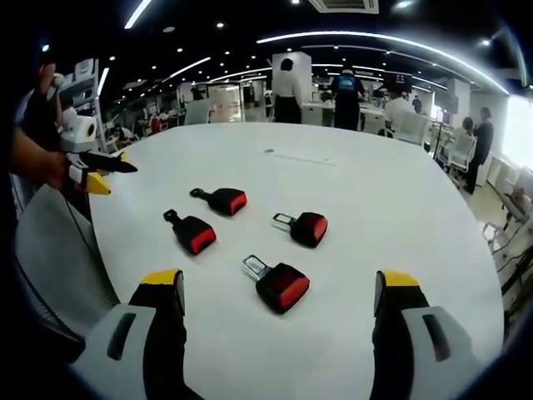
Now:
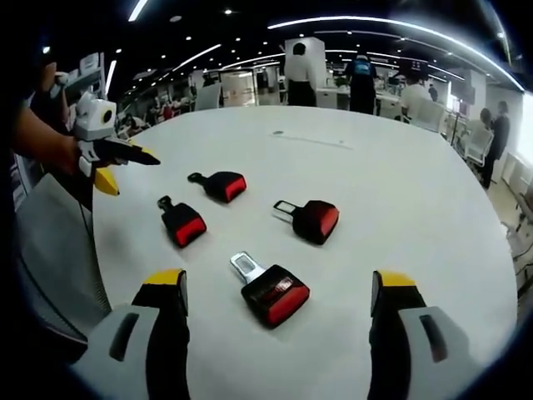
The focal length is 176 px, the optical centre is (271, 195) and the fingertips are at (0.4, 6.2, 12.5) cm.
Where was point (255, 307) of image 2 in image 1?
[266, 297]
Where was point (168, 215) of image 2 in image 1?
[178, 227]
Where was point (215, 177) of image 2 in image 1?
[218, 193]
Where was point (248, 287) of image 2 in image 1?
[260, 282]
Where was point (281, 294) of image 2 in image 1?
[288, 284]
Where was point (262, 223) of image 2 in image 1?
[264, 232]
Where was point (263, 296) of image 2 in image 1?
[274, 287]
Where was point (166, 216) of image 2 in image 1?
[176, 227]
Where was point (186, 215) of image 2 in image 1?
[197, 226]
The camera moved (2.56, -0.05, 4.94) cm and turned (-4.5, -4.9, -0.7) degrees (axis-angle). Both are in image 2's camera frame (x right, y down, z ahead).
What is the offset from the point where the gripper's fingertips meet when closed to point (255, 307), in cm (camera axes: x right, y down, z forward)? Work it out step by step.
Same point in image 1: (266, 297)
Lens distortion: too large to triangulate
Estimated depth: about 13.6 cm
Right of the camera: about -1.5 cm
Down from the camera: about 10.2 cm
Offset = (right, down, depth) - fingertips = (-1.5, 10.2, 13.6) - (0.4, 6.2, 12.5) = (-1.9, 4.0, 1.1) cm
Between the fingers? no
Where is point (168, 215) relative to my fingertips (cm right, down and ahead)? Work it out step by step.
Same point in image 1: (178, 227)
Lens distortion: too large to triangulate
Estimated depth: about 24.1 cm
Right of the camera: about -16.2 cm
Down from the camera: about 3.1 cm
Offset = (right, down, depth) - fingertips = (-16.2, 3.1, 24.1) - (0.4, 6.2, 12.5) = (-16.6, -3.1, 11.6) cm
Between the fingers? no
